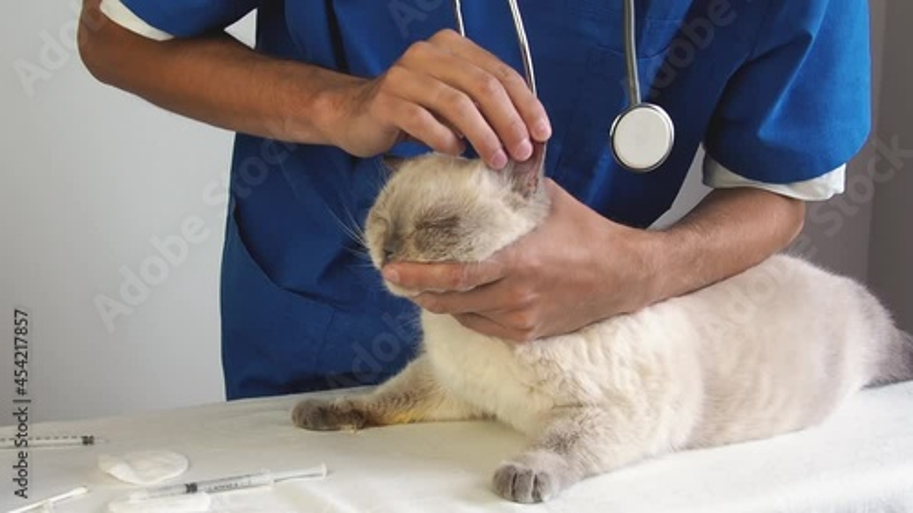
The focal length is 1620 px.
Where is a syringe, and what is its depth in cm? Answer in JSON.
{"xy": [229, 482], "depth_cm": 100.0}
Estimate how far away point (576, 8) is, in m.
1.158
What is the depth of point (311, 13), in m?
1.172
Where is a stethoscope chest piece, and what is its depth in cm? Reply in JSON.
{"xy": [641, 137], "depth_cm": 101.8}
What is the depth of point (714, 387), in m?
1.143
